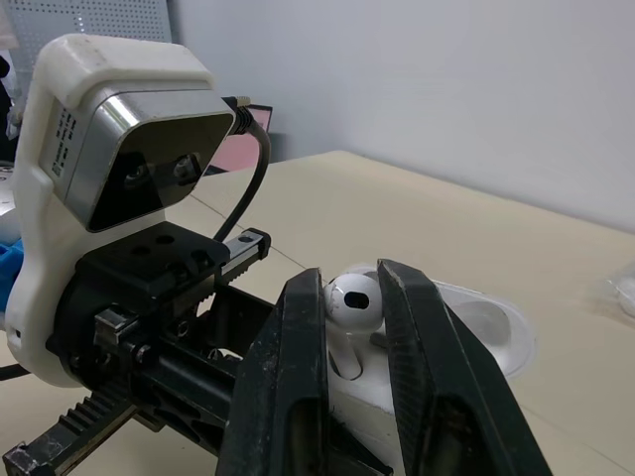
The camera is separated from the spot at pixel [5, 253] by 131 millimeters.
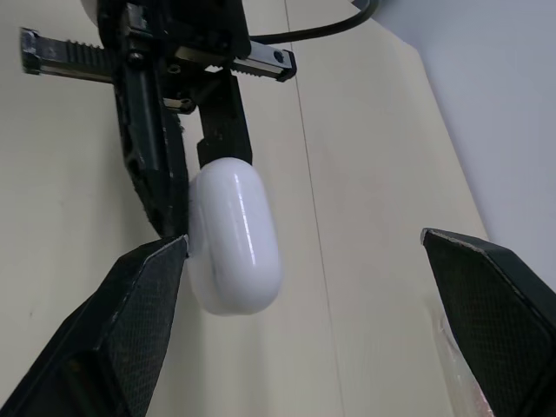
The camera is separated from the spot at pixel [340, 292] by 326 millimeters.
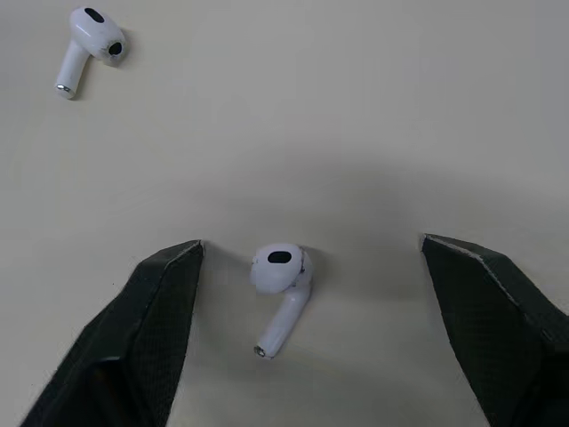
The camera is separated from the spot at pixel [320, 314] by 98 millimeters.
